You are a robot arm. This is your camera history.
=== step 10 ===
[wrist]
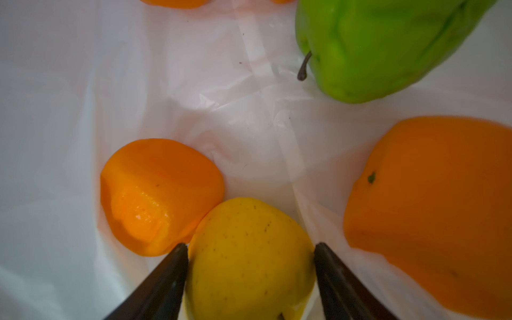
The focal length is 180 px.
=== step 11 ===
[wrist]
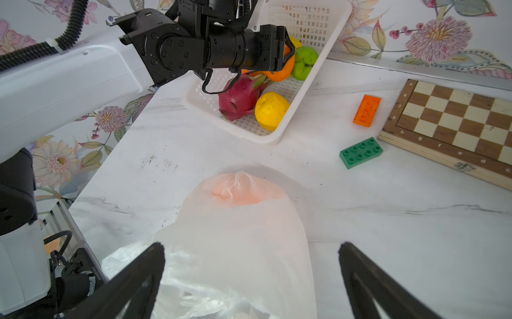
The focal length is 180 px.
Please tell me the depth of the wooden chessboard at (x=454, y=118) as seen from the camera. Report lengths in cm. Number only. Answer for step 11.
29.6
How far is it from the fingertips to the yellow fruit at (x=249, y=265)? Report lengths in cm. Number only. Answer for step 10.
2.1
